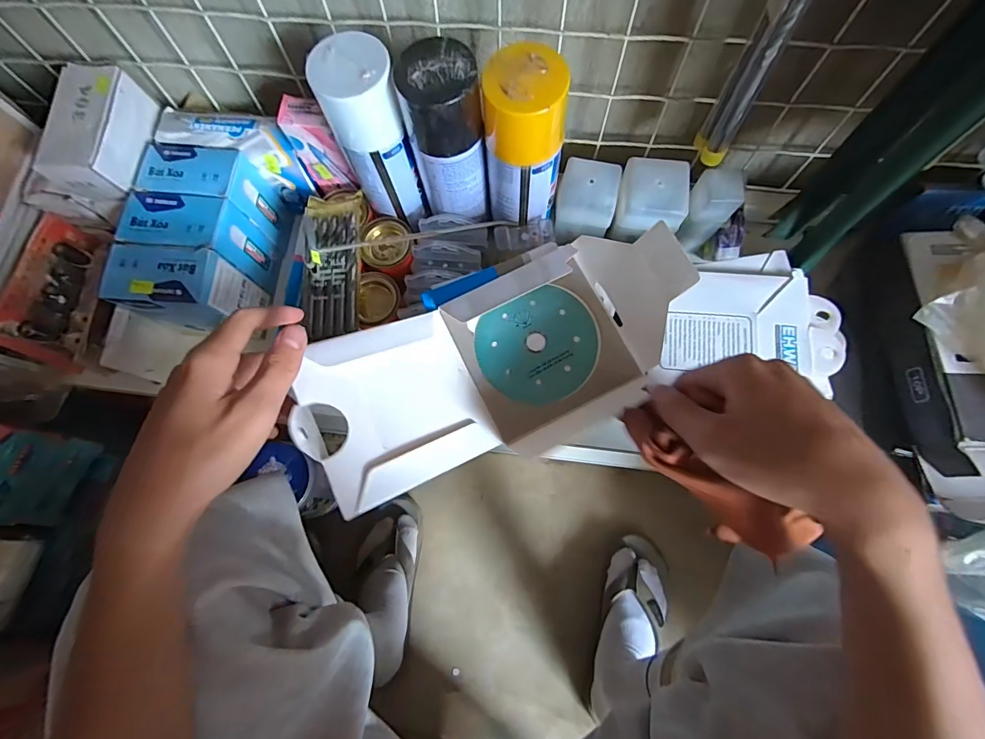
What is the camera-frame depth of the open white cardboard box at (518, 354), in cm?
33.4
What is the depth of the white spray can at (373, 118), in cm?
38.7
